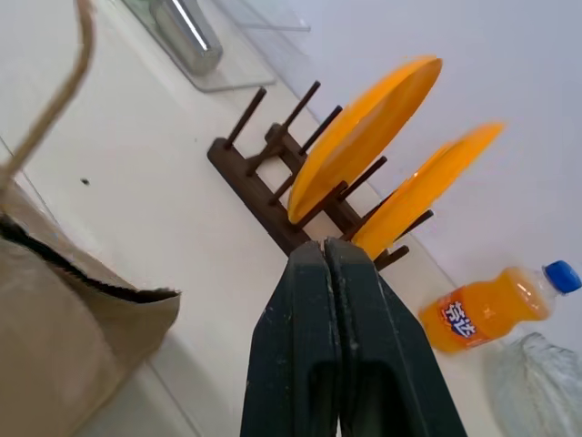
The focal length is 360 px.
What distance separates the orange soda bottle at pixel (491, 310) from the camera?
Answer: It's 347 millimetres away.
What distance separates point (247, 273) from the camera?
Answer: It's 316 millimetres away.
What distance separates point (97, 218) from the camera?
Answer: It's 265 millimetres away.
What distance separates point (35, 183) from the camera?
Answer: It's 253 millimetres away.
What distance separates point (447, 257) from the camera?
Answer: It's 507 millimetres away.
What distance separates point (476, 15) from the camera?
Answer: It's 420 millimetres away.
